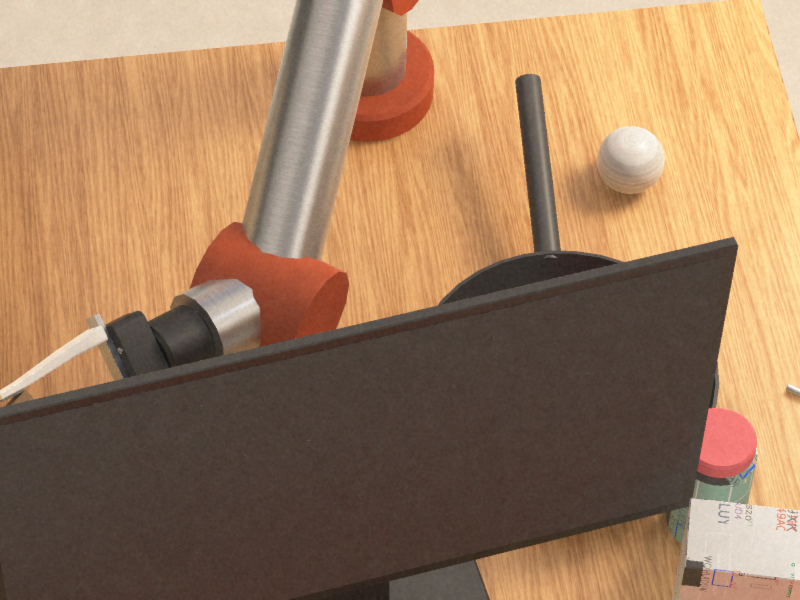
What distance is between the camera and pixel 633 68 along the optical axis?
2518mm

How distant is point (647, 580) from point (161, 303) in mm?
464

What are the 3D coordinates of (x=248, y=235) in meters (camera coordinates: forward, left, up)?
(2.224, 0.117, 0.050)

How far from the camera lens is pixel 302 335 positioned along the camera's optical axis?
220.2 cm

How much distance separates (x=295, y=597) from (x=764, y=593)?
335mm

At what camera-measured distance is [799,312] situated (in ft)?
7.756

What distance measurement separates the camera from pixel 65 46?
3.487 metres

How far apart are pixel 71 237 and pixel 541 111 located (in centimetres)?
40.5

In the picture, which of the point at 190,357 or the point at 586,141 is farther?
the point at 586,141

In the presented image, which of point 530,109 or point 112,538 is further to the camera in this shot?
point 530,109

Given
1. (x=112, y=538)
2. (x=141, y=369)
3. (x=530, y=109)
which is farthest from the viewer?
(x=530, y=109)

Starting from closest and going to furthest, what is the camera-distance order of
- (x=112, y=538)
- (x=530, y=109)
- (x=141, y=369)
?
(x=112, y=538)
(x=141, y=369)
(x=530, y=109)

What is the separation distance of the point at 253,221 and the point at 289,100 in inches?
3.88

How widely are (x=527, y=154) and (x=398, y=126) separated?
130 millimetres

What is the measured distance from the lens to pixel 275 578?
2038 mm

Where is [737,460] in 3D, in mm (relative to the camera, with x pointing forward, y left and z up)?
(2133, -250, -119)

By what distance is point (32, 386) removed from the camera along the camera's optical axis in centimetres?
230.8

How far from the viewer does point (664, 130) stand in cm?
247.6

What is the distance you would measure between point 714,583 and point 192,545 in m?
0.376

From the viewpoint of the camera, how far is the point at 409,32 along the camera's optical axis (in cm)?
249.3

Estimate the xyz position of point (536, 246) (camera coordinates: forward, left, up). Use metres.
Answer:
(2.348, -0.111, 0.044)

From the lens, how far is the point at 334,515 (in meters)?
1.994

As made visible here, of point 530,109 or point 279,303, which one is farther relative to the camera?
point 530,109
